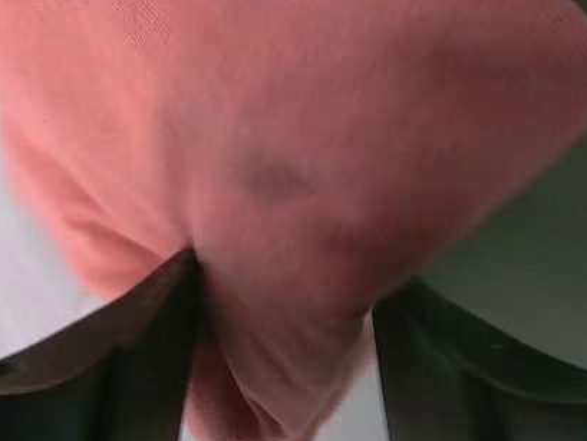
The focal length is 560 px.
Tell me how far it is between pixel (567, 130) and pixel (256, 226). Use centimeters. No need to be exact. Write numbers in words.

Six centimetres.

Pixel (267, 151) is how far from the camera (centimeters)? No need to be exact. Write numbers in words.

Ten centimetres.

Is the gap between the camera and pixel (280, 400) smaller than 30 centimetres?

Yep.

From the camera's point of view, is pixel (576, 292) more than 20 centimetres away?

Nope.

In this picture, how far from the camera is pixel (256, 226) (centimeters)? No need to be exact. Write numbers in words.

Eleven centimetres.

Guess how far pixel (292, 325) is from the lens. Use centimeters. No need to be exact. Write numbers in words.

Twelve centimetres.

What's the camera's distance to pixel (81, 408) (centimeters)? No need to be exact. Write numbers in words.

Seven centimetres.

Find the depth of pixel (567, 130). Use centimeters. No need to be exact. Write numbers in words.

Nine centimetres.

